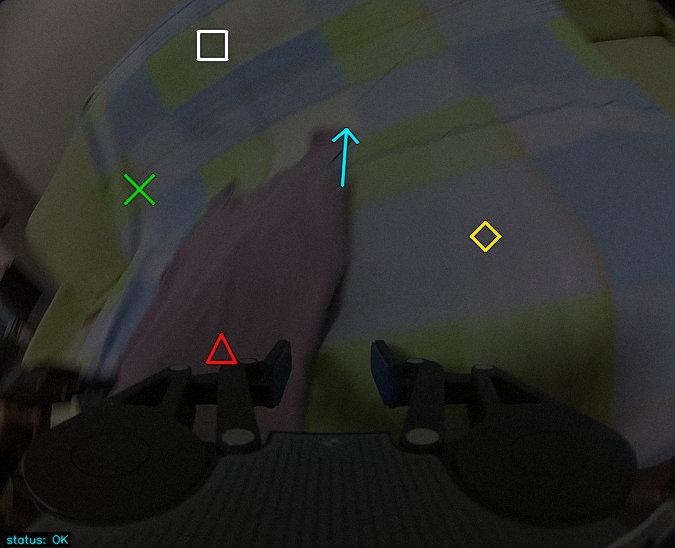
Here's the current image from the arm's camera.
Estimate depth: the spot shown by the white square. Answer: The camera is separated from the spot shown by the white square by 43.9 centimetres.
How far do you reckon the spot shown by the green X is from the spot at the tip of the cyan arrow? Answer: Measured point to point, the spot shown by the green X and the spot at the tip of the cyan arrow are 52.0 centimetres apart.
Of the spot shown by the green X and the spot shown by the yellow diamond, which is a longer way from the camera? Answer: Between the spot shown by the green X and the spot shown by the yellow diamond, the one lying at greater depth is the spot shown by the green X.
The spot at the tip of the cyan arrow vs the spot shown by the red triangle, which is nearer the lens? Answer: Of the spot at the tip of the cyan arrow and the spot shown by the red triangle, nearest the camera position is the spot shown by the red triangle.
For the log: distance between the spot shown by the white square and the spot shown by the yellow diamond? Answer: The distance of the spot shown by the white square from the spot shown by the yellow diamond is about 57.7 centimetres.
